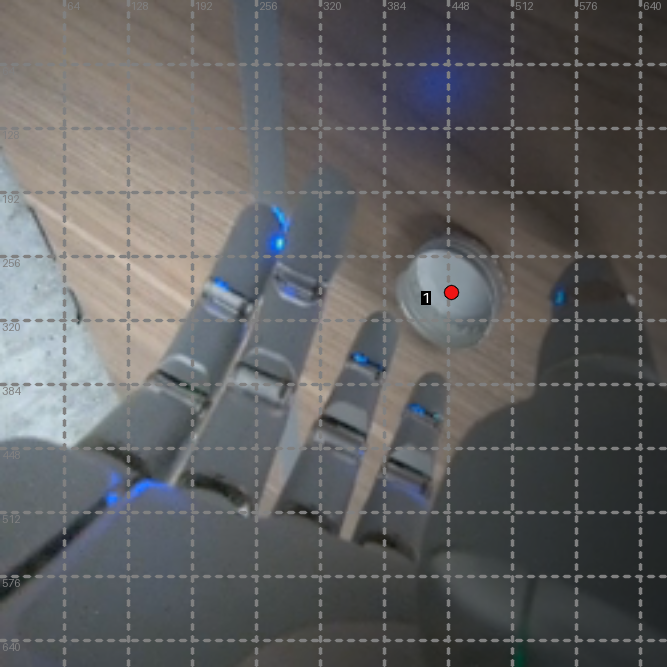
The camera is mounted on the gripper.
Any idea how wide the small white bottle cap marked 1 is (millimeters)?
Maybe 35 mm.
